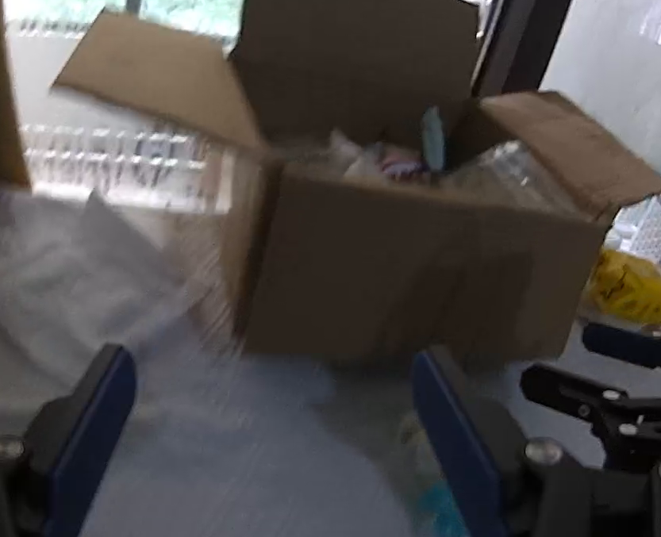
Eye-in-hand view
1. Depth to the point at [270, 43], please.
41 centimetres
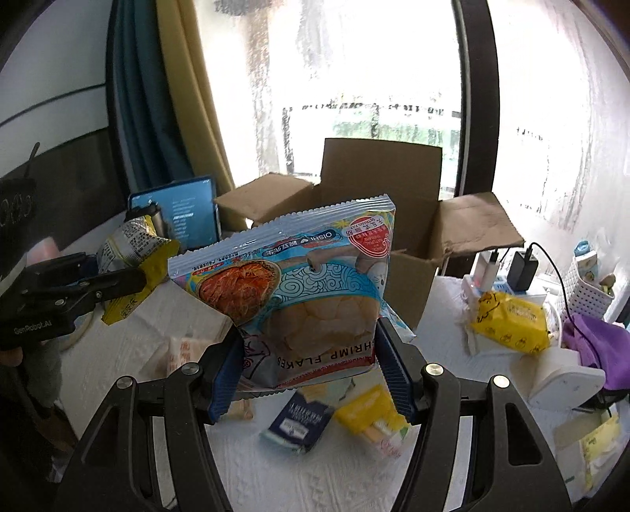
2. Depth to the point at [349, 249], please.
9 centimetres
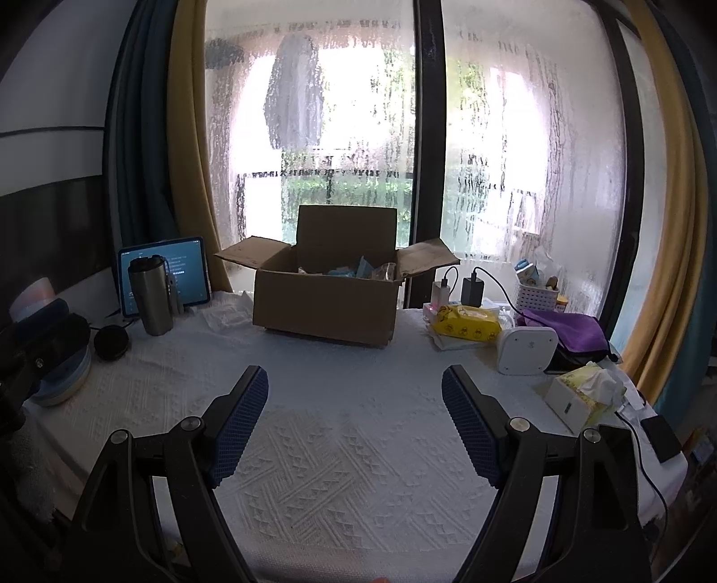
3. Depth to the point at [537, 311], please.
49 centimetres
